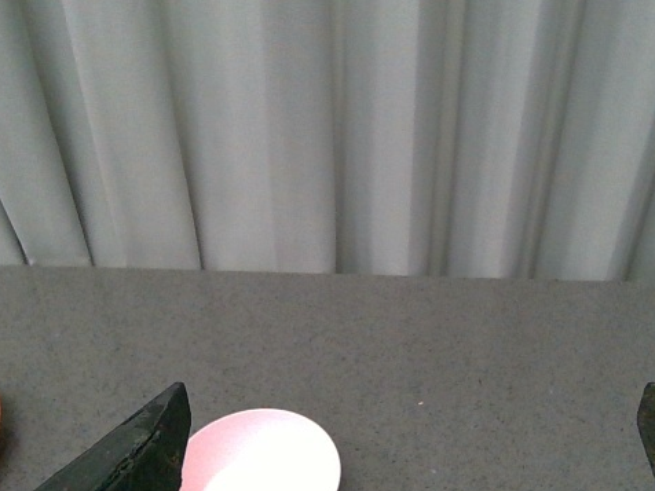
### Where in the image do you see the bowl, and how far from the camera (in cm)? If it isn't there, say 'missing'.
(255, 490), 41.7 centimeters

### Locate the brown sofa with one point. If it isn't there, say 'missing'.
missing

